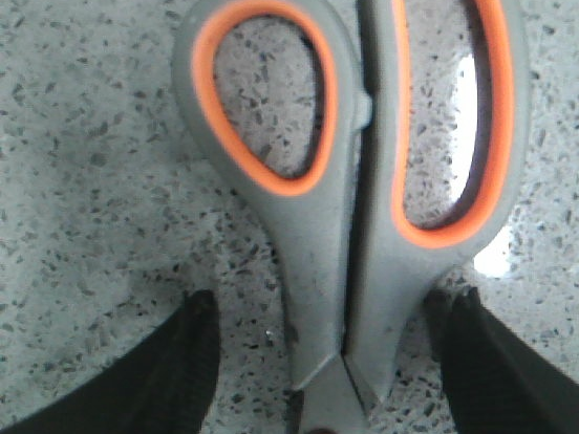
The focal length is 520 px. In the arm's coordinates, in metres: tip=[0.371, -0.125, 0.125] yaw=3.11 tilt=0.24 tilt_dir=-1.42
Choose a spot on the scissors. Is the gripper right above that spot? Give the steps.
Scissors: pixel (360, 266)
Spot straight below the gripper: (334, 326)
Error right in the picture ≈ 0.006 m
Error up in the picture ≈ 0.014 m
Picture right, in the arm's axes = (cos(yaw), sin(yaw)) = (cos(3.11), sin(3.11)) = (-1.000, 0.032)
Picture up, in the arm's axes = (-sin(yaw), cos(yaw)) = (-0.032, -1.000)
Move = error right × picture right + error up × picture up = 0.006 × (-1.000, 0.032) + 0.014 × (-0.032, -1.000) = (-0.006, -0.014) m
Target = tip + move = (0.371, -0.125) + (-0.006, -0.014) = (0.365, -0.139) m
Distance to move = √((-0.006)² + (-0.014)²) = 0.015 m
Lined up (within 0.02 m)? 0.015 < 0.02, so yes
